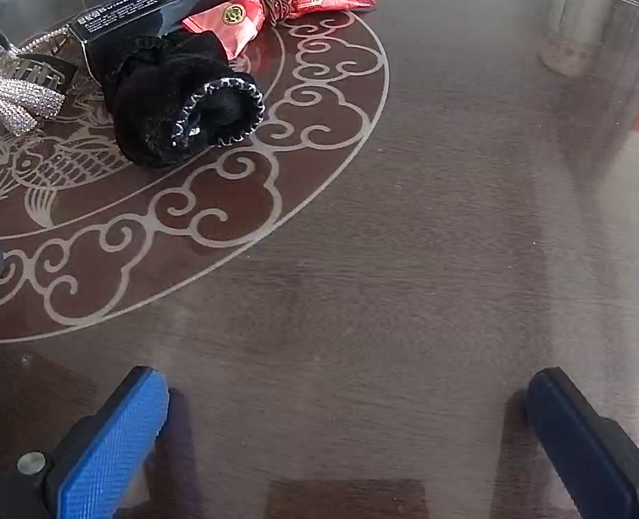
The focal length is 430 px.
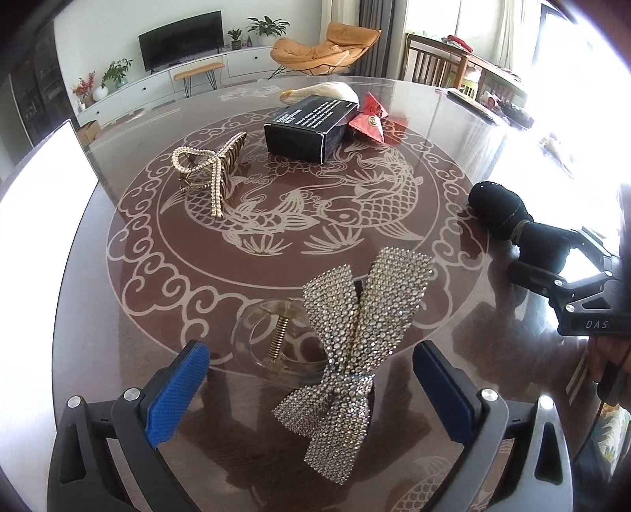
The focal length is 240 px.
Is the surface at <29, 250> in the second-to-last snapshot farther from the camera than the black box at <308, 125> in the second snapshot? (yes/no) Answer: no
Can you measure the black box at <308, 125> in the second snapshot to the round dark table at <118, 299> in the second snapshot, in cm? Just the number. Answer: 20.2
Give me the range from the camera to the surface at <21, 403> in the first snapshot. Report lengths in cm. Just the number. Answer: 11.3
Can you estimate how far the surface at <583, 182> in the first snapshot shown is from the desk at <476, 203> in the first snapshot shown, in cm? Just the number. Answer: 5.6
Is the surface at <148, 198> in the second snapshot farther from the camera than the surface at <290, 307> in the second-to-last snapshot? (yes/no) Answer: yes
